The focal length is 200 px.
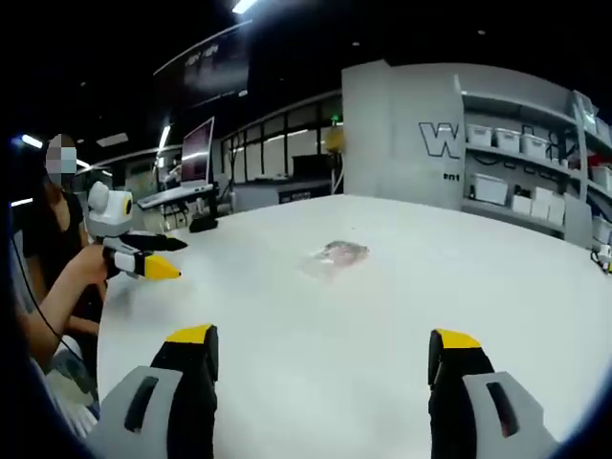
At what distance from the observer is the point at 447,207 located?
81.36 inches

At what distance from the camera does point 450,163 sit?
1953 mm

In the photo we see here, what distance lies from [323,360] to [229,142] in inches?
229.25

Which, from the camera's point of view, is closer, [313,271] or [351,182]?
[313,271]

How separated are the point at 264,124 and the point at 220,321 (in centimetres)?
504.6

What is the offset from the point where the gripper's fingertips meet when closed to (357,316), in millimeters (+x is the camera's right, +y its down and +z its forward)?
(35, 35, 90)

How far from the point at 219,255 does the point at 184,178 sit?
60.4 cm

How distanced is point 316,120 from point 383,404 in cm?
411.6

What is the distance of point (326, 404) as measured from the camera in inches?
4.52

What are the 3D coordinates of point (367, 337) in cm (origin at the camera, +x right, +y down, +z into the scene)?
(5.2, 10.1, 18.4)

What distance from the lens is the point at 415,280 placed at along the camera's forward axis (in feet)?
0.923

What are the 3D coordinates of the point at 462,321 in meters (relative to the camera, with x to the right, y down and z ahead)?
(0.175, 0.101, 0.181)

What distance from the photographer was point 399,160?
7.668 feet

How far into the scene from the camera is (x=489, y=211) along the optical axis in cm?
144.4

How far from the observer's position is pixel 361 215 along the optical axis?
2.238ft

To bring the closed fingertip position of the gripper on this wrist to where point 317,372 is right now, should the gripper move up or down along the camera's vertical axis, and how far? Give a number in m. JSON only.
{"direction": "down", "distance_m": 0.060}

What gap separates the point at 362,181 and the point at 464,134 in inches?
58.94

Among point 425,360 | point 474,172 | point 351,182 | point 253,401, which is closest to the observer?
point 253,401

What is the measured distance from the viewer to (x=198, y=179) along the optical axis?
61.8 centimetres

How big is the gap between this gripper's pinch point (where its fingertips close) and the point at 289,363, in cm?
7.3

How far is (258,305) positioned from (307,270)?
0.111 metres

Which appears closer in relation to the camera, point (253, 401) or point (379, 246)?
point (253, 401)

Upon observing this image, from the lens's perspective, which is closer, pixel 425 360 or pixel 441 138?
pixel 425 360

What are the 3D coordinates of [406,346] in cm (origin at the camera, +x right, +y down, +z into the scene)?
(8.9, 10.8, 16.5)

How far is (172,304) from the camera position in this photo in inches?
8.52

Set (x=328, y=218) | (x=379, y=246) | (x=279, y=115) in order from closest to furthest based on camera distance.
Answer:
(x=379, y=246) < (x=328, y=218) < (x=279, y=115)

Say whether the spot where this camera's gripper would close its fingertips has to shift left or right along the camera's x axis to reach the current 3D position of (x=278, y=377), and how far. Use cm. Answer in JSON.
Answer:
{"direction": "left", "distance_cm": 4.3}
